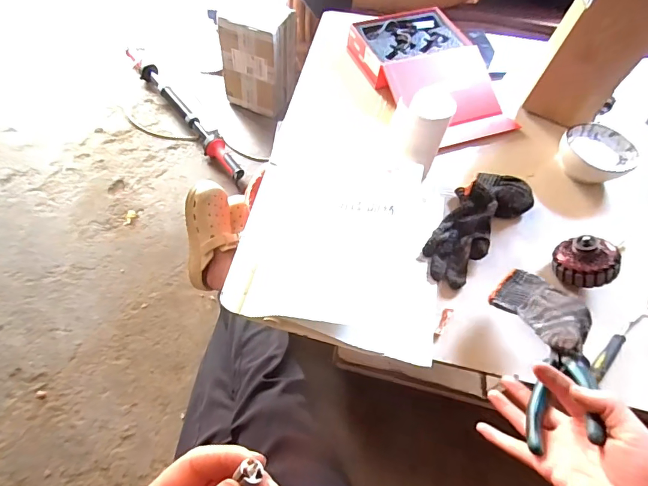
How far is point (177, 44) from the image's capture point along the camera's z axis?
57.13 inches

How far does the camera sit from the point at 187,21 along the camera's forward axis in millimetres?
1556

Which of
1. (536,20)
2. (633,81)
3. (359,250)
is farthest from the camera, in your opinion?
(536,20)

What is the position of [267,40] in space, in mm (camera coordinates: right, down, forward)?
(-160, -550, 1132)

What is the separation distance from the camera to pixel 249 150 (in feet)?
4.270

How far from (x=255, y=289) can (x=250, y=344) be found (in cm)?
18.5

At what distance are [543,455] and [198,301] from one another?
817 millimetres

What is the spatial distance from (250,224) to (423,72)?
1.408 ft

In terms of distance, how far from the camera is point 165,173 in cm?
121.5

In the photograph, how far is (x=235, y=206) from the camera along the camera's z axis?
960mm

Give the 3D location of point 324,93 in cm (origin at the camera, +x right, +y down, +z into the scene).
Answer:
(-0.3, -29.2, 82.0)

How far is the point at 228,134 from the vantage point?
1.296 m

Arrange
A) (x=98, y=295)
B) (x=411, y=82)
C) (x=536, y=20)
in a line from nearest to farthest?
1. (x=411, y=82)
2. (x=98, y=295)
3. (x=536, y=20)

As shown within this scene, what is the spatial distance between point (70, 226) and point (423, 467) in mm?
1068

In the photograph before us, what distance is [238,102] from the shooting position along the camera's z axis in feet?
4.456

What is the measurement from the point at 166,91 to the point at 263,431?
3.747 feet

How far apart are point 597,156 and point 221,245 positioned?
0.703m

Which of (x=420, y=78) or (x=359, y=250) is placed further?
(x=420, y=78)

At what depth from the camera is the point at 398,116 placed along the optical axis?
66.5cm

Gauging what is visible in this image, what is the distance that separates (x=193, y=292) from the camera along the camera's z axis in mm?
1026

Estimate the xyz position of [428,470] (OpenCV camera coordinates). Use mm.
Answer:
(210, 469, 858)

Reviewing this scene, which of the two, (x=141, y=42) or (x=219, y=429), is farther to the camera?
(x=141, y=42)

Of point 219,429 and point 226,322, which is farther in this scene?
point 226,322
